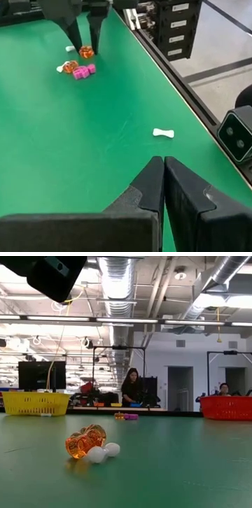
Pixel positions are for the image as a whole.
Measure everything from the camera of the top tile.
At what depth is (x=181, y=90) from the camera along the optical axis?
1.077 feet

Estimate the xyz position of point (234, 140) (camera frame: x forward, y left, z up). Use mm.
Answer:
(236, -117, -16)

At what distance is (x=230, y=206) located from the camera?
5.9 centimetres

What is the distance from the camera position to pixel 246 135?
0.22m

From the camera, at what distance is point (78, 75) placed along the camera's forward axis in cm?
34.4

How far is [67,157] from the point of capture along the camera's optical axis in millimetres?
262

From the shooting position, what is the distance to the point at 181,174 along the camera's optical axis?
83 mm

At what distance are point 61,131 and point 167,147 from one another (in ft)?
0.43

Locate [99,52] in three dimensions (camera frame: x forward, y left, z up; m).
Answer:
(0.394, 0.044, 0.125)

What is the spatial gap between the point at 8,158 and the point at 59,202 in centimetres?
8.5

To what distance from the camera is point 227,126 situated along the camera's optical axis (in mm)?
241

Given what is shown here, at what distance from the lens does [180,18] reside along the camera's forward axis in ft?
1.89

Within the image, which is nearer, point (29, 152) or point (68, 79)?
point (29, 152)

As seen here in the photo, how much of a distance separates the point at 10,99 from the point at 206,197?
32.5 cm

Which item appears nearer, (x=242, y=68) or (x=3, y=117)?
(x=3, y=117)

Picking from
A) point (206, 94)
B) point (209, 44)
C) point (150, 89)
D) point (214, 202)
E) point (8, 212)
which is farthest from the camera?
point (209, 44)

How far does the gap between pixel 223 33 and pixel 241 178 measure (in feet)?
7.24
